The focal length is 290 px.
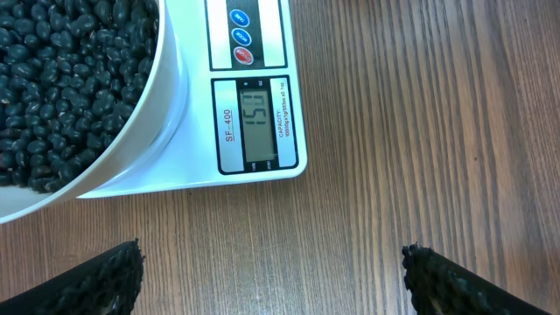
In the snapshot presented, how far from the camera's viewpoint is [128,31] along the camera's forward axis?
0.518 ft

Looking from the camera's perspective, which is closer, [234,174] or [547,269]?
[234,174]

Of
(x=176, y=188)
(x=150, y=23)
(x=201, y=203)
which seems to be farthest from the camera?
(x=201, y=203)

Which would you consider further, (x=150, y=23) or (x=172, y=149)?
(x=172, y=149)

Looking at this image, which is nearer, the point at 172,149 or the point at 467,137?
the point at 172,149

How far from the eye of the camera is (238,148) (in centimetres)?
19.7

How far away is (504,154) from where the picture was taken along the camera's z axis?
22.2 cm

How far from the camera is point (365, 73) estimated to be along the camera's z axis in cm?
22.5

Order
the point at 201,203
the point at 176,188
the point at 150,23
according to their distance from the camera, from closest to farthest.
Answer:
the point at 150,23
the point at 176,188
the point at 201,203

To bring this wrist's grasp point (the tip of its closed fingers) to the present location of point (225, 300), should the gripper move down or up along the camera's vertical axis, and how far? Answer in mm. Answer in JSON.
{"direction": "down", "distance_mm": 70}

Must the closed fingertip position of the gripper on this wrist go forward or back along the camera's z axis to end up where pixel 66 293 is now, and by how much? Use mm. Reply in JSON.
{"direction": "back", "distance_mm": 32}

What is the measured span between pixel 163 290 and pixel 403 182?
0.647 ft

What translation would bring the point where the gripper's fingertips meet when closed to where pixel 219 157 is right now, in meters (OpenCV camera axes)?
(-0.041, -0.034, 0.099)

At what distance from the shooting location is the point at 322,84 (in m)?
0.224

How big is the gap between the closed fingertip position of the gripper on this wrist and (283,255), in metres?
0.122

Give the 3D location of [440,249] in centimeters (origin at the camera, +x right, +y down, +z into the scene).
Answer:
(12.1, 6.9, 21.4)

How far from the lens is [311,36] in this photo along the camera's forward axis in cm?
22.7

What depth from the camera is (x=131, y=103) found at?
0.153 metres

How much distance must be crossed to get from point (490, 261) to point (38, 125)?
1.050 feet

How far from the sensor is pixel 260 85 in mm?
204

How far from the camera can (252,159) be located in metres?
0.197

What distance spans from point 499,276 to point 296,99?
0.204 m

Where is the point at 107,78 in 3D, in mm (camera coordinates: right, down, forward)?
(-100, -46, 162)

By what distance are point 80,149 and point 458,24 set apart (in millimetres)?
290

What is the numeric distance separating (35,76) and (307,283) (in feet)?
0.728

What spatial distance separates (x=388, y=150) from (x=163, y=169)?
0.542 feet

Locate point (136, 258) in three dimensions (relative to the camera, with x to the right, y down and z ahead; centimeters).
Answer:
(-4.8, 3.3, 9.2)
